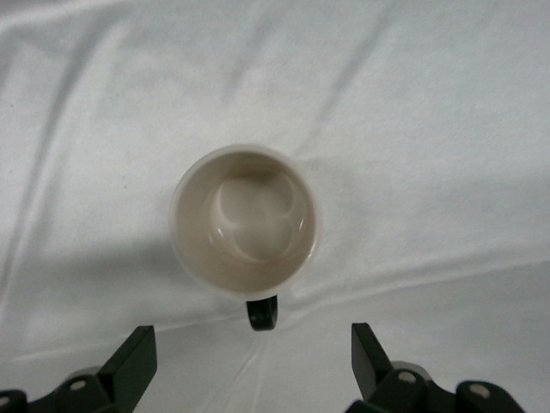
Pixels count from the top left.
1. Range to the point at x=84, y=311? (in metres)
It's roughly 0.303 metres from the lens.
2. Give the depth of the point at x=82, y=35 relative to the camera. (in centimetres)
29.3 centimetres, roughly.
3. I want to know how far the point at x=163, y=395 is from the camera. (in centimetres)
Around 30.1 centimetres.
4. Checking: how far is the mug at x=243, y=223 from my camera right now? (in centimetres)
27.6 centimetres or so.
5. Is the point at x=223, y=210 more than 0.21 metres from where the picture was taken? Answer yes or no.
yes
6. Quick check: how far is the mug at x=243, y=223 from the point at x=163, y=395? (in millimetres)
~177 millimetres
